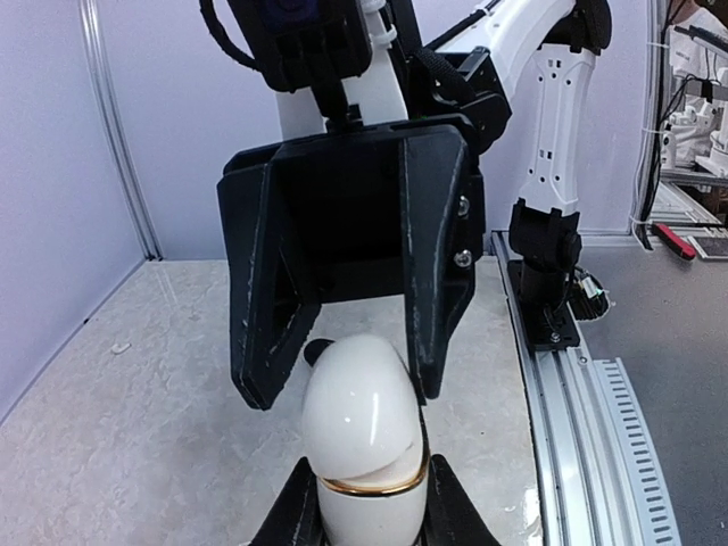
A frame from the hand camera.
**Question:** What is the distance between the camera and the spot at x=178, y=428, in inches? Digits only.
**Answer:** 16

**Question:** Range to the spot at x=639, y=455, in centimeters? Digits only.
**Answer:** 30

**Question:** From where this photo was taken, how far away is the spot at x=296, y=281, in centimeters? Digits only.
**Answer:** 14

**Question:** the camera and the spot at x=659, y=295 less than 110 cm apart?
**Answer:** yes

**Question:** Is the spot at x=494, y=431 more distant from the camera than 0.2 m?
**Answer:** yes

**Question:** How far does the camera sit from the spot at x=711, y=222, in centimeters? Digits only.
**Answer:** 67

